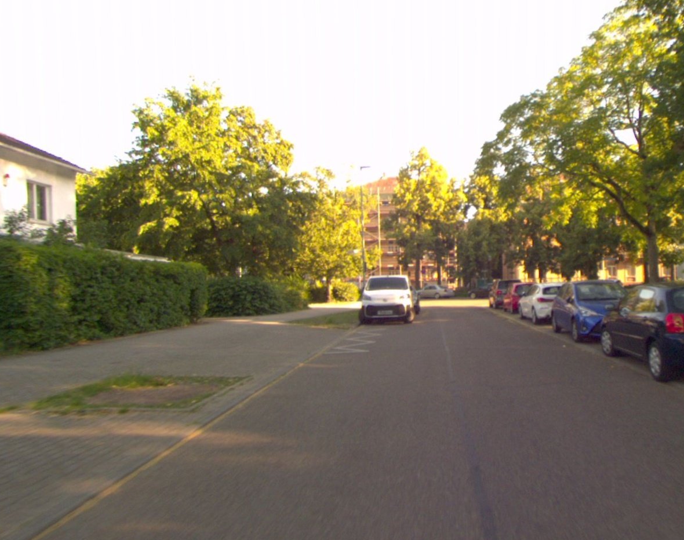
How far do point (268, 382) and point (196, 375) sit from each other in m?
1.58

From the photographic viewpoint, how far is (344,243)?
133 feet

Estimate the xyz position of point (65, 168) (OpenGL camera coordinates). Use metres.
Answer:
(-10.08, 3.80, -22.87)

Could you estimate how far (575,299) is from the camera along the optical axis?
12.1 m

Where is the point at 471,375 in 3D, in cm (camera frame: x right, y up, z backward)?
(231, -183, -887)

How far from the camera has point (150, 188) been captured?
101ft

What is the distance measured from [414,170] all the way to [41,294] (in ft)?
167

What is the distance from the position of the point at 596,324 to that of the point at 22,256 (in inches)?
501

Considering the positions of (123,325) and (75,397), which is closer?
(75,397)

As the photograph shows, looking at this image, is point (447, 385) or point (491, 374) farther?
point (491, 374)

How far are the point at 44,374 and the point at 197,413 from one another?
5.03 metres

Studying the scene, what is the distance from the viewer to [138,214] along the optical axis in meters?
34.1

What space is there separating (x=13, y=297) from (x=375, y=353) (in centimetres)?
777

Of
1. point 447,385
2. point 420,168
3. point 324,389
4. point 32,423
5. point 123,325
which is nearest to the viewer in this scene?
point 32,423

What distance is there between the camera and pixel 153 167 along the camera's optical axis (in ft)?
95.6

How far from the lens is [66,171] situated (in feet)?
77.2

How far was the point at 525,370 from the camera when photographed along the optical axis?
350 inches

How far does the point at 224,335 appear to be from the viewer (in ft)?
57.6

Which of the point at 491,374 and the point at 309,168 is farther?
the point at 309,168

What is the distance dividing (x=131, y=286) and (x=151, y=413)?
405 inches

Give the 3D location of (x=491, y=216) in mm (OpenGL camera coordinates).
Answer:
(18105, 6372, -60413)

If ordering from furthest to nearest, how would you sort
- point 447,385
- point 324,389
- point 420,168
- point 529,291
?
point 420,168 → point 529,291 → point 324,389 → point 447,385

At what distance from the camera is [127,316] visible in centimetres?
1685
